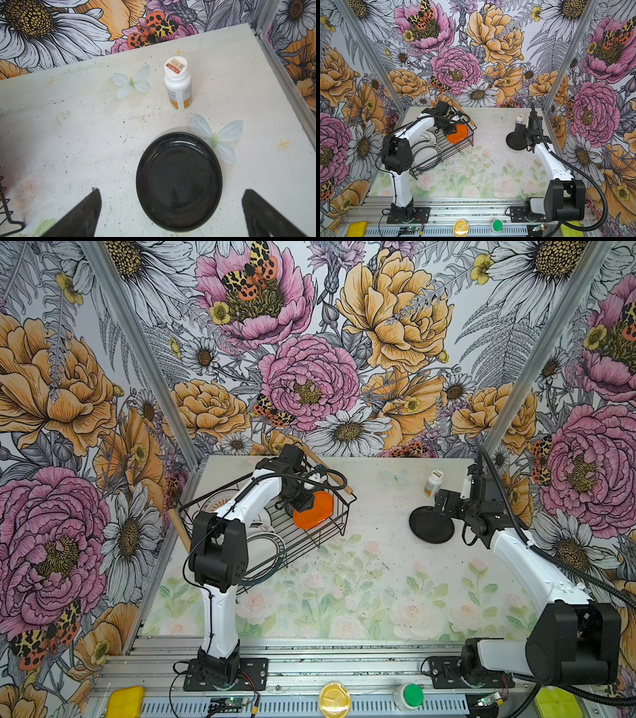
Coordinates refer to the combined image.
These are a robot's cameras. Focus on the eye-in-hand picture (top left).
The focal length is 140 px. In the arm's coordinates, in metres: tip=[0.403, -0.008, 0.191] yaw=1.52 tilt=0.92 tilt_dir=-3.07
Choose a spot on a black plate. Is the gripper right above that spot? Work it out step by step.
Black plate: pixel (178, 179)
Spot straight below the gripper: (186, 192)
Error right in the picture: about -0.013 m
Error up in the picture: about 0.018 m
Picture right, in the arm's axes = (cos(yaw), sin(yaw)) = (cos(1.52), sin(1.52)) = (0.051, 0.999)
Picture up, in the arm's axes = (-sin(yaw), cos(yaw)) = (-0.999, 0.051)
Move = error right * picture right + error up * picture up = -0.013 * (0.051, 0.999) + 0.018 * (-0.999, 0.051) = (-0.019, -0.012) m
Goal = tip + move = (0.403, -0.008) + (-0.019, -0.012) = (0.384, -0.020) m
Length of the move = sqrt((-0.019)^2 + (-0.012)^2) = 0.022 m
Lined up (within 0.02 m)? 0.022 >= 0.02, so no
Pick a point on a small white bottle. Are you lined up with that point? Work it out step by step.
Small white bottle: pixel (177, 85)
Spot straight below the gripper: (186, 192)
Error right in the picture: about -0.002 m
Error up in the picture: about 0.155 m
Picture right, in the arm's axes = (cos(yaw), sin(yaw)) = (cos(1.52), sin(1.52)) = (0.051, 0.999)
Picture up, in the arm's axes = (-sin(yaw), cos(yaw)) = (-0.999, 0.051)
Move = error right * picture right + error up * picture up = -0.002 * (0.051, 0.999) + 0.155 * (-0.999, 0.051) = (-0.155, 0.006) m
Goal = tip + move = (0.403, -0.008) + (-0.155, 0.006) = (0.248, -0.002) m
Length of the move = sqrt((-0.155)^2 + 0.006^2) = 0.155 m
Lined up (within 0.02 m)? 0.155 >= 0.02, so no
